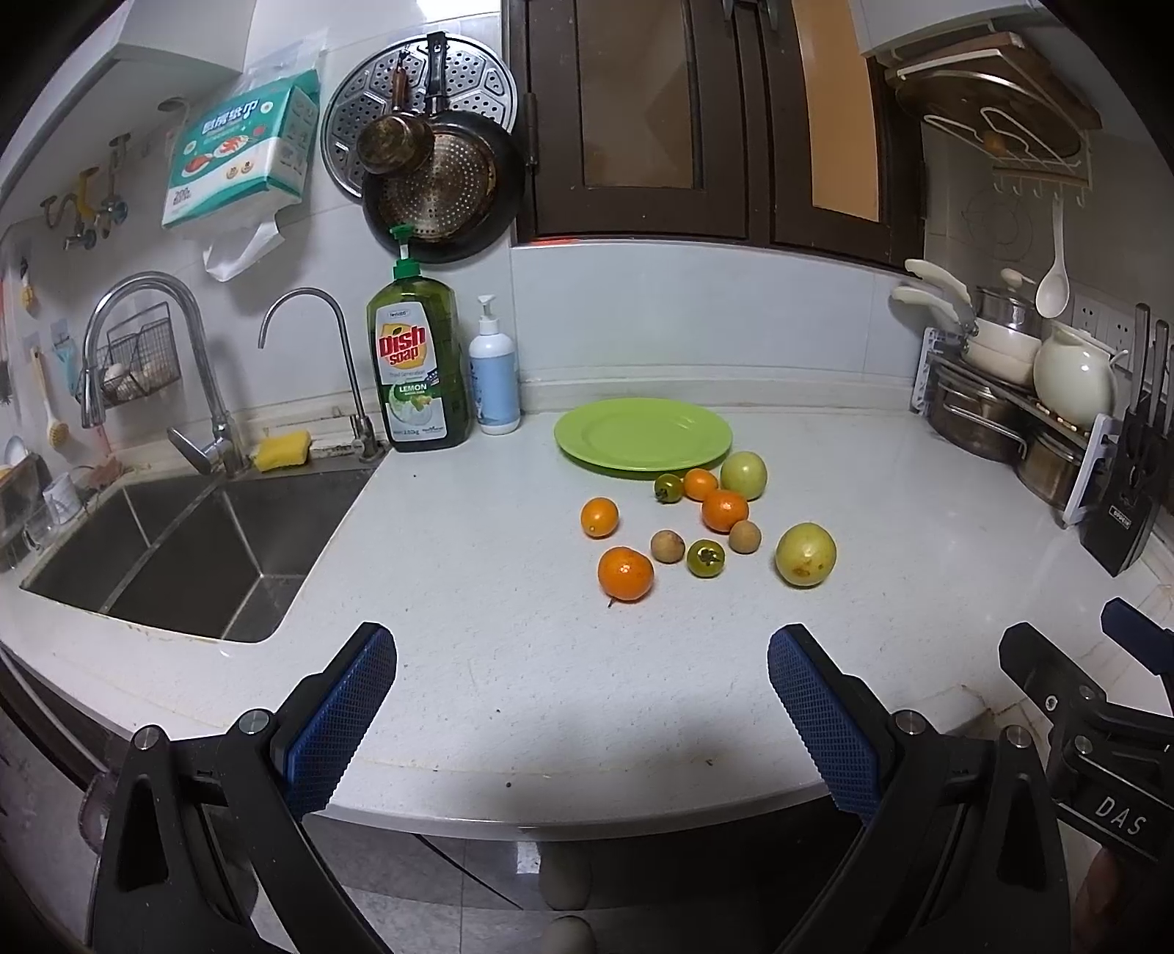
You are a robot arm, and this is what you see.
To move the view from the orange seen at (625, 571) over to the large yellow-green fruit seen at (805, 555), should the frame pan left or right?

Right

If the orange seen at (625, 571) were in the middle of the frame, which direction, right or left, would the camera turn to put the large yellow-green fruit seen at (805, 555) there instead?

Right

